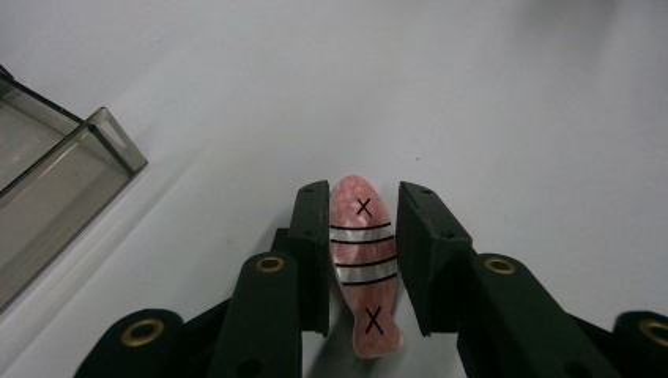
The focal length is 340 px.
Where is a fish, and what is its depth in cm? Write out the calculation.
Location: (363, 246)
Edge pixels: (348, 177), (384, 355)
Apparent size = √((384 − 348)² + (355 − 177)²) = 182 px
Real size ≈ 5.0 cm
Distance from the camera = focal length × real size ÷ apparent size = 340 × 5.0 ÷ 182 = 9.3 cm
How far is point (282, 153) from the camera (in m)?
0.129
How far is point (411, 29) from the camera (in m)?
0.166
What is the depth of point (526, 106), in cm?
14.5
